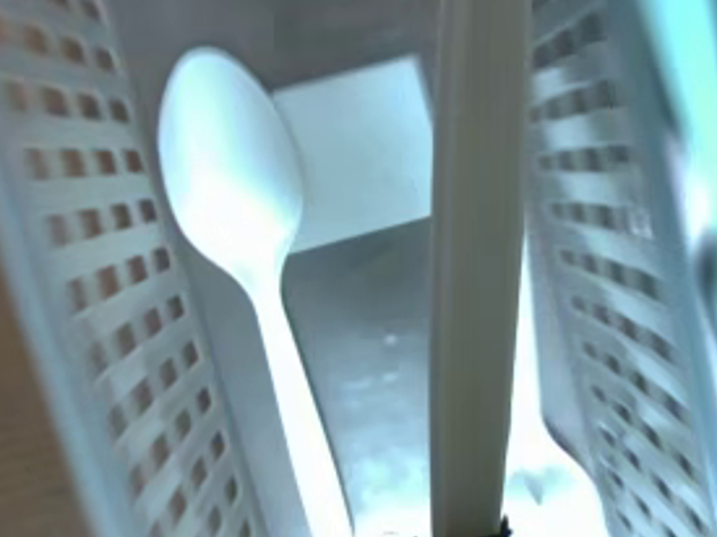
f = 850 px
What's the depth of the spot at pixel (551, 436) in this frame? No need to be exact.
0.26 meters
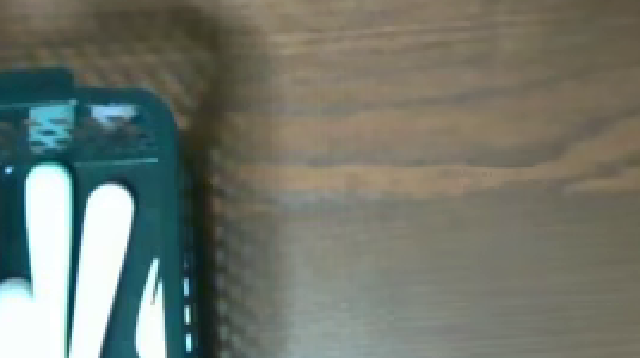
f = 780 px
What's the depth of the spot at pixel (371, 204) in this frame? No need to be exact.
0.38 meters
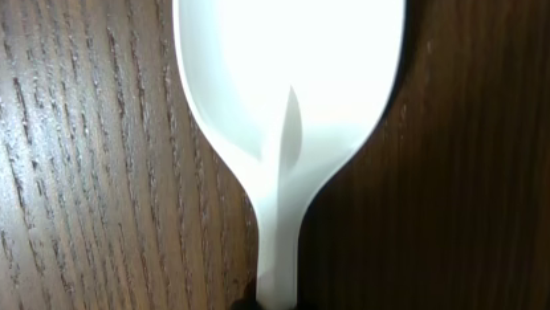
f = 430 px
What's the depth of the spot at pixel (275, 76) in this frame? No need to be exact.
0.08 meters
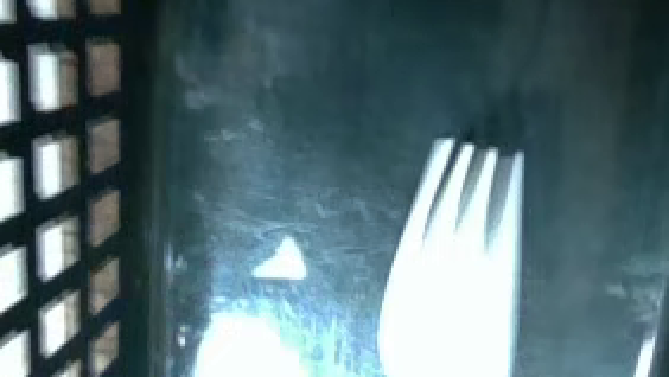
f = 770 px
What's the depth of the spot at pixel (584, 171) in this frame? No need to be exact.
0.14 meters
